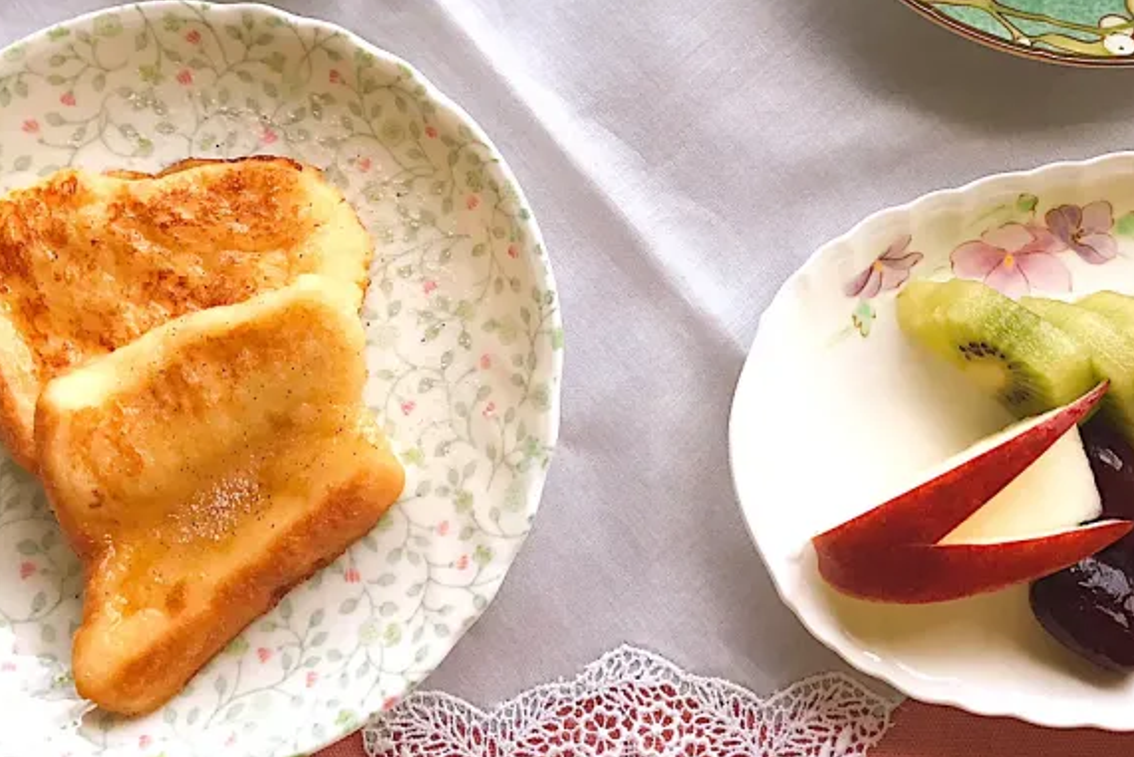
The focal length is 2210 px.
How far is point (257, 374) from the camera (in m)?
0.47
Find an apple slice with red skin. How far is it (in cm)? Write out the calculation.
Position in the image: (942, 505)
Edges: (827, 581), (1105, 390)
Span in pixels = √((1105 - 827)² + (581 - 390)²) = 337 px
True span ≈ 7.2 cm
Depth = focal length · true span / span in pixels = 2210 · 7.2 / 337 = 47.2 cm
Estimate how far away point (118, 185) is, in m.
0.49
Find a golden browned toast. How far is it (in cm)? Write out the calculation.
Position in the image: (211, 479)
Edges: (76, 686), (338, 285)
Span in pixels = √((338 - 76)² + (686 - 285)²) = 479 px
True span ≈ 10.2 cm
Depth = focal length · true span / span in pixels = 2210 · 10.2 / 479 = 47.1 cm
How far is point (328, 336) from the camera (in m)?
0.47
